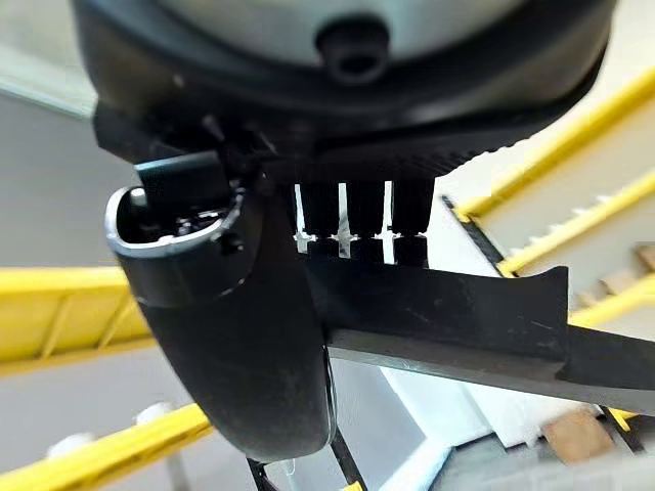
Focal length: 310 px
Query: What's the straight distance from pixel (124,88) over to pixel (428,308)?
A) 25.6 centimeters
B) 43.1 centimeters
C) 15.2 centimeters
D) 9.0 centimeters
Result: D) 9.0 centimeters
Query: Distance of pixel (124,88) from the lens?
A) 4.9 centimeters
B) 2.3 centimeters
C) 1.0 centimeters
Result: A) 4.9 centimeters
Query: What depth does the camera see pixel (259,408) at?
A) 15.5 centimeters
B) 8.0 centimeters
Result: B) 8.0 centimeters
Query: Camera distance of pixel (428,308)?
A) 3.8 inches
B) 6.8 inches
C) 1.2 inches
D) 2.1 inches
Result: A) 3.8 inches
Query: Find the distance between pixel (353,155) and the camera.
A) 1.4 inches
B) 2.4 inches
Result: B) 2.4 inches
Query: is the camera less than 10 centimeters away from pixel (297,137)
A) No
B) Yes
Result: B) Yes
